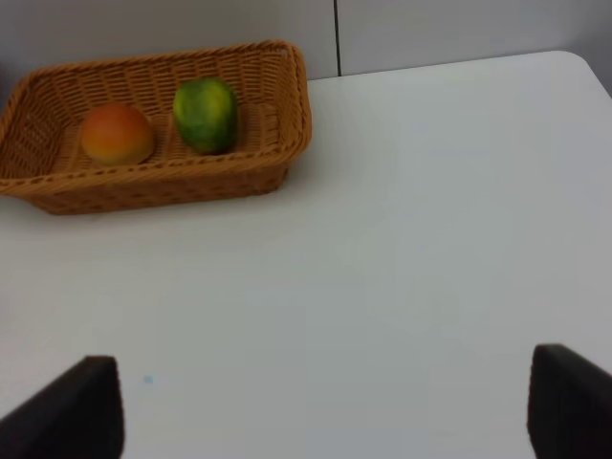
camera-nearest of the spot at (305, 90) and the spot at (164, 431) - the spot at (164, 431)
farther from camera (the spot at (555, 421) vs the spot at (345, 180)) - the spot at (345, 180)
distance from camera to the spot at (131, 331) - 18.0 inches
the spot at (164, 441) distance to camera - 15.4 inches
